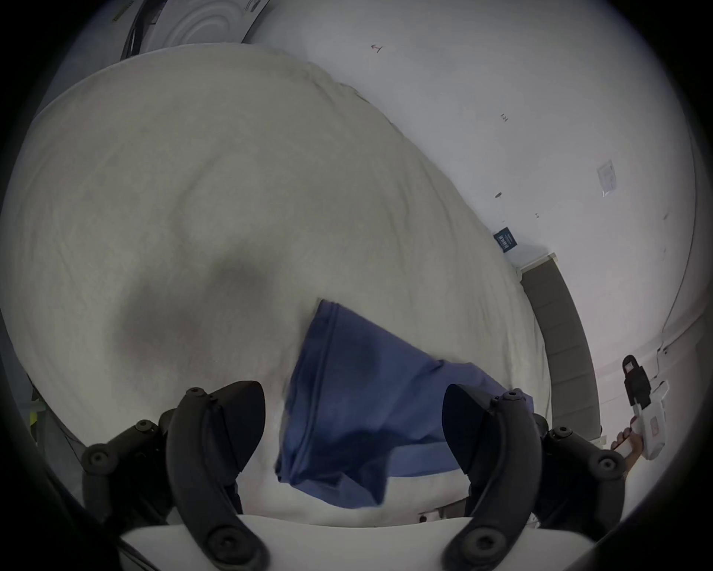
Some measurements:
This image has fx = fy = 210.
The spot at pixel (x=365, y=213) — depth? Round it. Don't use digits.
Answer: twenty-seven centimetres
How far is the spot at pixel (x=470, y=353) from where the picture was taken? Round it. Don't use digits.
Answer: thirty-two centimetres
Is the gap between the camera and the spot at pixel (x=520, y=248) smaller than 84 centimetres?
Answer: no
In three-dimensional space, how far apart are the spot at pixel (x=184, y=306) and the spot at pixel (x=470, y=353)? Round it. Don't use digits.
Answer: thirty-nine centimetres
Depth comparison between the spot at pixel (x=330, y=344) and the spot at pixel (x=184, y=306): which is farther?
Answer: the spot at pixel (x=330, y=344)
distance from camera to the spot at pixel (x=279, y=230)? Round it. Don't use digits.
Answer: eighteen centimetres
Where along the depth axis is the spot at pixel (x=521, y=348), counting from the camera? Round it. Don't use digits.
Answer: fifty-eight centimetres
